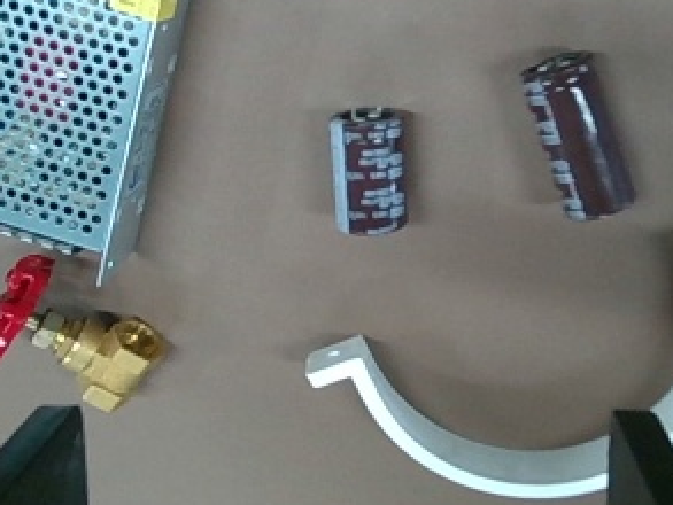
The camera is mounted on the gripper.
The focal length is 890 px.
The true width of the electrolytic capacitor at (x=566, y=99) is 1 inch.
Looking through the camera, the perforated metal box is about 13 inches away.
Between the electrolytic capacitor at (x=566, y=99) and the brass fitting at (x=111, y=354), the distance is 9 inches.
